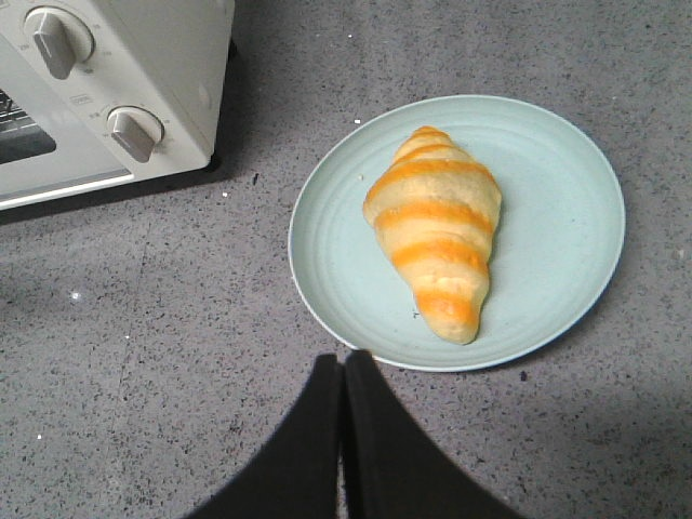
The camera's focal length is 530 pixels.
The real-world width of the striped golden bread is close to 7.4 cm.
